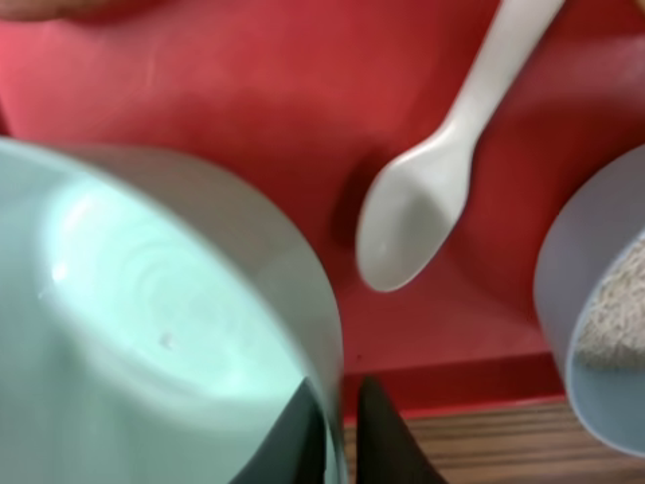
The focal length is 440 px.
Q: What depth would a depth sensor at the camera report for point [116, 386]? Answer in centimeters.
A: about 14.0 cm
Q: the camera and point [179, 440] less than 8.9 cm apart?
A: no
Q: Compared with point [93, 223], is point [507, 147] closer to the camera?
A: no
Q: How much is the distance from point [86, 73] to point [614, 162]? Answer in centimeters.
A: about 17.3 cm
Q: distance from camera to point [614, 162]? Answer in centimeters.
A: about 14.5 cm
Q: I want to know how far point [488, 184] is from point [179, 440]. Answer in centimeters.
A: about 13.2 cm
